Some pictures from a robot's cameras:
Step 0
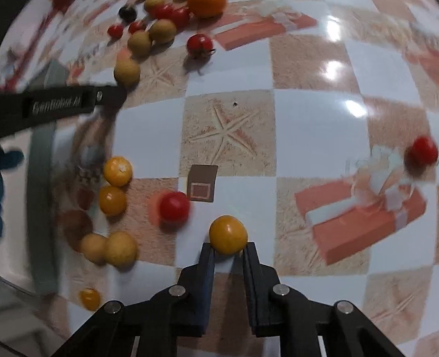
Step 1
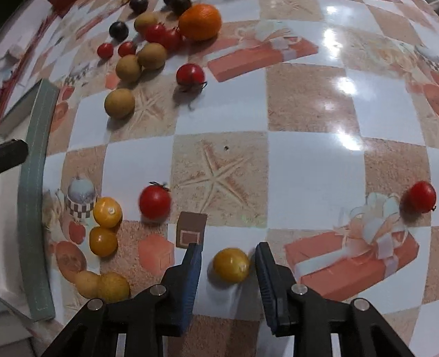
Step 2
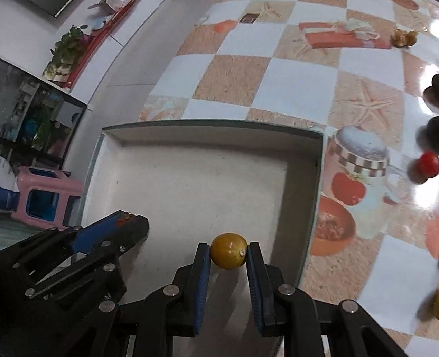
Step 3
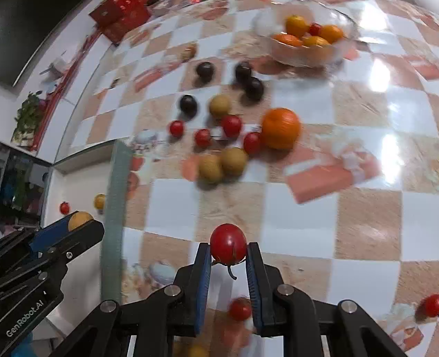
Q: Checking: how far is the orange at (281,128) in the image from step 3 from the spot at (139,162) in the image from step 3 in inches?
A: The Euclidean distance from the orange at (281,128) in the image from step 3 to the spot at (139,162) in the image from step 3 measures 7.2 inches.
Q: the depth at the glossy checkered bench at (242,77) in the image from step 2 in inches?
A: The picture puts the glossy checkered bench at (242,77) in the image from step 2 at a depth of 7.5 inches.
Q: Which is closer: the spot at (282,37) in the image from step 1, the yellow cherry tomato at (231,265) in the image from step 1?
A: Between the spot at (282,37) in the image from step 1 and the yellow cherry tomato at (231,265) in the image from step 1, the lens is nearest to the yellow cherry tomato at (231,265) in the image from step 1.
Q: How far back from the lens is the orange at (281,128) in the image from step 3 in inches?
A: The depth of the orange at (281,128) in the image from step 3 is 6.8 inches.
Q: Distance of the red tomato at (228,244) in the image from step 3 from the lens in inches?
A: The distance from the camera to the red tomato at (228,244) in the image from step 3 is 4.3 inches.
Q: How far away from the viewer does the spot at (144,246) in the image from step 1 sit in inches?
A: Measured from the camera, the spot at (144,246) in the image from step 1 is 5.6 inches away.
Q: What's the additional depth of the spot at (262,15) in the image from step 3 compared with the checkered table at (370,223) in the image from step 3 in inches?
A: Relative to the camera, the spot at (262,15) in the image from step 3 is deeper than the checkered table at (370,223) in the image from step 3 by 2.8 inches.
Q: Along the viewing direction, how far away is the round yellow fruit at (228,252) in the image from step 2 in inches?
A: Seen from the camera, the round yellow fruit at (228,252) in the image from step 2 lies at a depth of 4.3 inches.
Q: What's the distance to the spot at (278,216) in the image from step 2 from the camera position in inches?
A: Relative to the camera, the spot at (278,216) in the image from step 2 sits at a depth of 5.6 inches.
